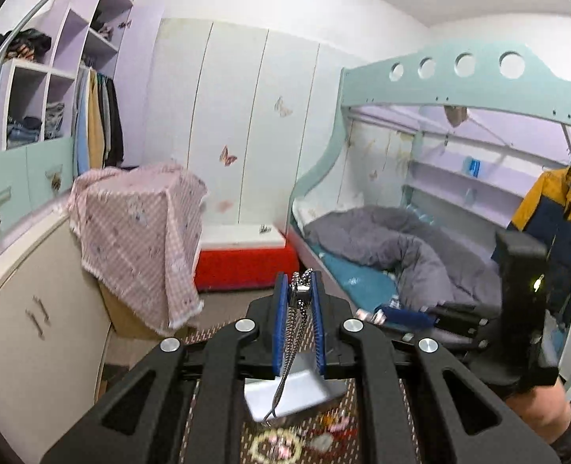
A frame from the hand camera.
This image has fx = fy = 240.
Operator: Give me the range from the camera to the grey box at (x=294, y=396). (Unit: centimetres)
Robot: Approximately 26.9 centimetres
Operator: Give me the range from the camera to the point at (x=237, y=70). (Unit: centimetres)
Robot: Approximately 131.7 centimetres
Operator: Give me the range from the camera to the point at (x=337, y=55). (Unit: centimetres)
Robot: Approximately 144.1 centimetres
Operator: Give me the range from the camera to the point at (x=457, y=366). (Unit: centimetres)
Robot: Approximately 4.9 centimetres
Operator: Give me the range from the camera to the point at (x=245, y=374). (Unit: centimetres)
Robot: Approximately 6.5 centimetres
Operator: Give me the range from the camera to the point at (x=184, y=320). (Unit: centimetres)
Robot: Approximately 94.6 centimetres
Operator: Between the point at (x=252, y=334) and the point at (x=317, y=259), what's closest to the camera?
Robot: The point at (x=252, y=334)
Operator: Length of the straight line joining the grey box at (x=294, y=396) and the point at (x=245, y=374) in centimetres?
Robot: Approximately 27.0 centimetres
